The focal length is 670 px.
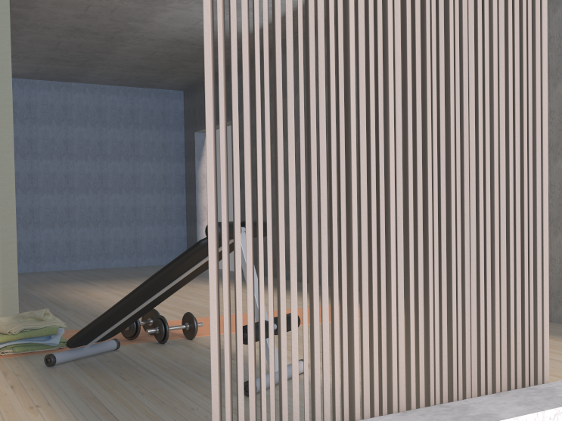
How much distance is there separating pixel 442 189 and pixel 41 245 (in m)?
8.81

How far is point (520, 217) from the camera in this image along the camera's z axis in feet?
6.44

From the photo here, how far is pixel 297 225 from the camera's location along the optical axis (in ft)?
25.0

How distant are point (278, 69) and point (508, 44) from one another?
0.77 m

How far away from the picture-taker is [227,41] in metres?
7.79

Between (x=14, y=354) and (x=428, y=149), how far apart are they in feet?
9.69

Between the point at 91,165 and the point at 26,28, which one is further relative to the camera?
the point at 91,165

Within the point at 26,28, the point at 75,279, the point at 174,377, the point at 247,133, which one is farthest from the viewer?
the point at 75,279

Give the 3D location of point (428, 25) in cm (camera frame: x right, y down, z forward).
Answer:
(39, -49, 180)

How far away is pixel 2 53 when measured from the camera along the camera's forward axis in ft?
15.1

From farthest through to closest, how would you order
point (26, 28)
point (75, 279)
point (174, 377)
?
point (75, 279)
point (26, 28)
point (174, 377)

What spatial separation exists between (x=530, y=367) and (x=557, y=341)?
7.05ft

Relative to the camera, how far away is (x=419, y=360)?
179cm

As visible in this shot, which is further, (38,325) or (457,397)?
(38,325)

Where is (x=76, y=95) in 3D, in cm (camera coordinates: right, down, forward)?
(-303, -170, 998)

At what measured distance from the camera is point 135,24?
7.02 m

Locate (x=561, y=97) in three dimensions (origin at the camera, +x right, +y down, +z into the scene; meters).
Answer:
(1.87, -0.75, 4.50)

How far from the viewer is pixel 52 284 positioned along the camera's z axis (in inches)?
307

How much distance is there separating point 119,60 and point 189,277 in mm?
5850

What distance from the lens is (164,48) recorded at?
26.4 feet

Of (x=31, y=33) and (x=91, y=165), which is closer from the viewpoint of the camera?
(x=31, y=33)

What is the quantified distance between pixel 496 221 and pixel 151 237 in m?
8.98

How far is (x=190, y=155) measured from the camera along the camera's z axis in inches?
415
